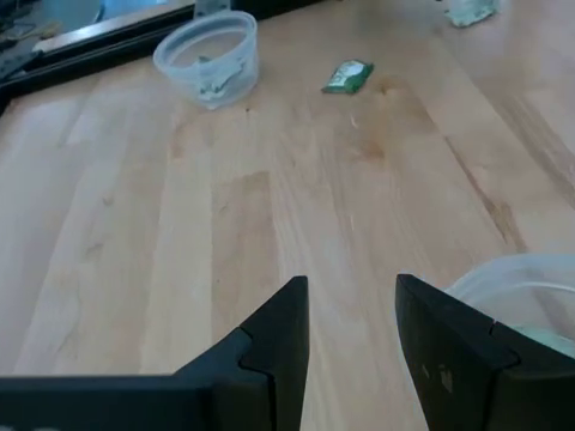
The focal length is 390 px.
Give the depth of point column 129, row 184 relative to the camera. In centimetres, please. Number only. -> 35.8
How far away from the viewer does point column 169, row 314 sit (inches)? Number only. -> 10.2
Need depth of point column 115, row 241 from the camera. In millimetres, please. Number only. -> 317
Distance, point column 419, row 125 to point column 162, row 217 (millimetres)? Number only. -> 219
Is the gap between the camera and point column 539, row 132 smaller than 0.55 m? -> Yes
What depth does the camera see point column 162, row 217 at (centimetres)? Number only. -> 32.0
